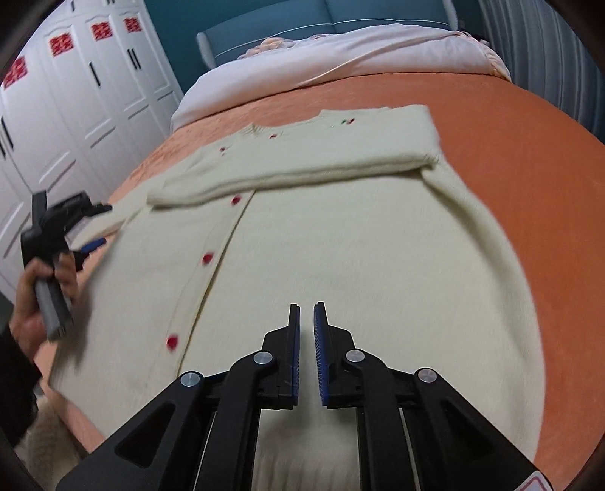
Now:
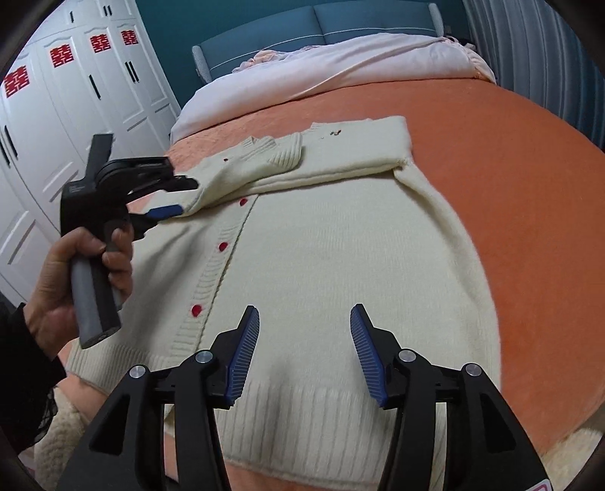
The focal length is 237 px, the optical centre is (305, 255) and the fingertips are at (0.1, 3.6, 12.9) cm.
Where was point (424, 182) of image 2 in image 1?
[458, 184]
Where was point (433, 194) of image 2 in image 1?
[469, 200]
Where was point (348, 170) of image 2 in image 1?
[366, 166]
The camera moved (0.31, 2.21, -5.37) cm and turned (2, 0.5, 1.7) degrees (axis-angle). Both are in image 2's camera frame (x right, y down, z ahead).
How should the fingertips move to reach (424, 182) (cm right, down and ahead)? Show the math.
Match in image 1: (458, 184)
Lens distortion: too large to triangulate
Depth by eye ≈ 23.7 cm
Right of the camera ≈ 13.6 cm
Down from the camera ≈ -8.4 cm
From the fingertips = (right, down, depth) - fingertips = (13.6, -8.4, 23.7) - (0.1, 3.6, 12.9) = (13.5, -12.0, 10.8) cm
Between the fingers? no
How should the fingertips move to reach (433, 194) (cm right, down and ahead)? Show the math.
Match in image 1: (469, 200)
Lens distortion: too large to triangulate
Depth by eye ≈ 21.8 cm
Right of the camera ≈ 13.6 cm
Down from the camera ≈ -6.4 cm
From the fingertips = (right, down, depth) - fingertips = (13.6, -6.4, 21.8) - (0.1, 3.6, 12.9) = (13.5, -10.0, 8.9) cm
Between the fingers? no
